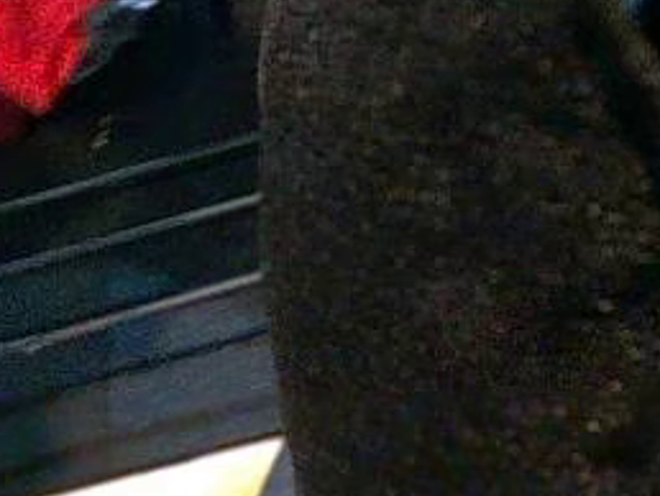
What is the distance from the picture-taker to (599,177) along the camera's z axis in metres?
0.06

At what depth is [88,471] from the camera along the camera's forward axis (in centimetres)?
98.7

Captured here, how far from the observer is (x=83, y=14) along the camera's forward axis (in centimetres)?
85.0

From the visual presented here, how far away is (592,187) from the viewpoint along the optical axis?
62mm

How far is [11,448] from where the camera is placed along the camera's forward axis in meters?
1.02

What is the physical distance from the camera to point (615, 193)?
0.204 feet

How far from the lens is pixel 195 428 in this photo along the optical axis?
1.00 m
